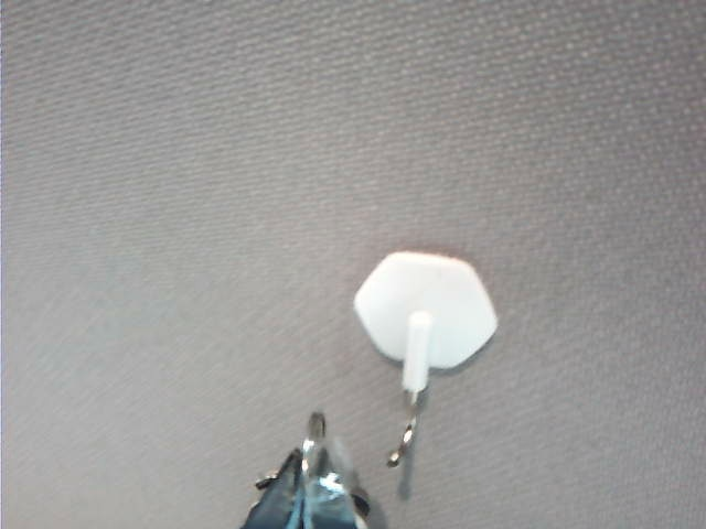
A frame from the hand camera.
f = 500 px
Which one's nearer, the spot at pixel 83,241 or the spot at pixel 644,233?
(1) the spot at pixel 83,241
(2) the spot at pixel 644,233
(2) the spot at pixel 644,233

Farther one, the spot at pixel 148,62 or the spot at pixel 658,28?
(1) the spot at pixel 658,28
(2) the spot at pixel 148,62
(2) the spot at pixel 148,62

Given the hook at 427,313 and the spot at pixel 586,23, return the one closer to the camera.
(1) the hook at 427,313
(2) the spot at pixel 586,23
(2) the spot at pixel 586,23

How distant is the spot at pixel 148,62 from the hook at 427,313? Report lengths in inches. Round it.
3 in

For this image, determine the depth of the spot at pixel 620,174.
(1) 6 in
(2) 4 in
(2) 4 in

